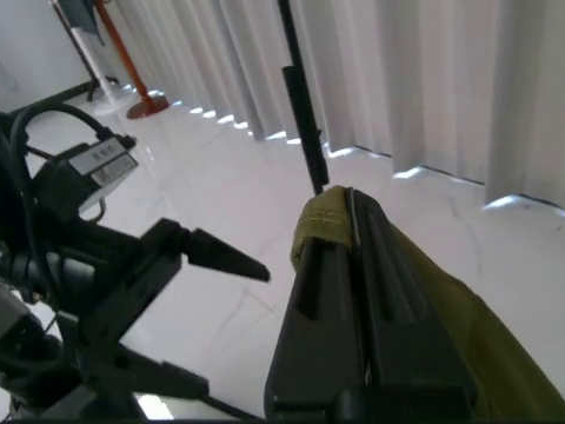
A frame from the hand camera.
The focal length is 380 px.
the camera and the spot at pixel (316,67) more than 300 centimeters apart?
no
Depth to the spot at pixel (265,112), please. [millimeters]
2157 millimeters
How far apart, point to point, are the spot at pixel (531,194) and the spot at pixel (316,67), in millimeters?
1003 millimeters
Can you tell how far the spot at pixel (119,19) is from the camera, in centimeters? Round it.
293 centimeters
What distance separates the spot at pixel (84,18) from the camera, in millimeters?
2837 millimeters
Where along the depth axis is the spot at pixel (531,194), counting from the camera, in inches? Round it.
51 inches
